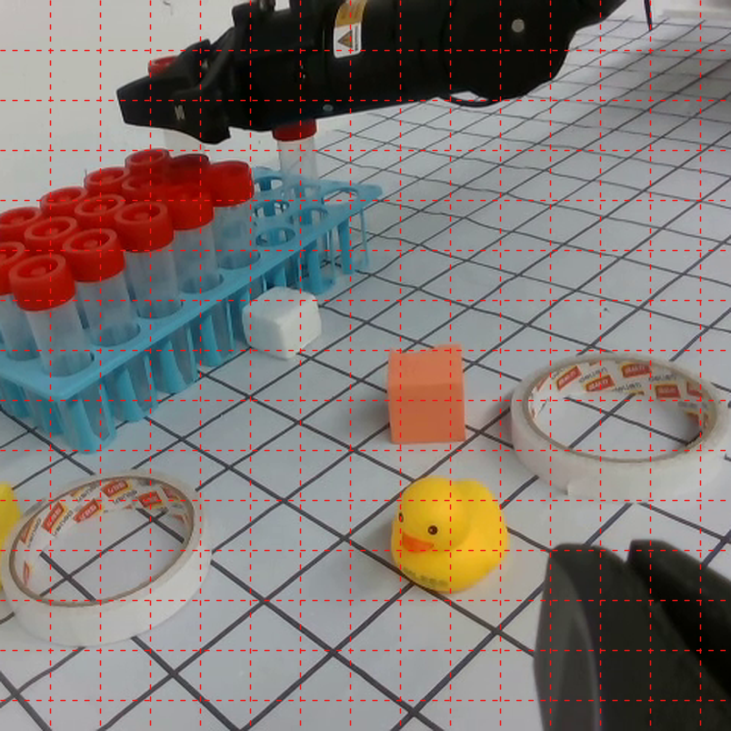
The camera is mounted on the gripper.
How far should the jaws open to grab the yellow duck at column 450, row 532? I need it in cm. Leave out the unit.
5.0
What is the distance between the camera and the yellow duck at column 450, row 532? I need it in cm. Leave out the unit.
37.6
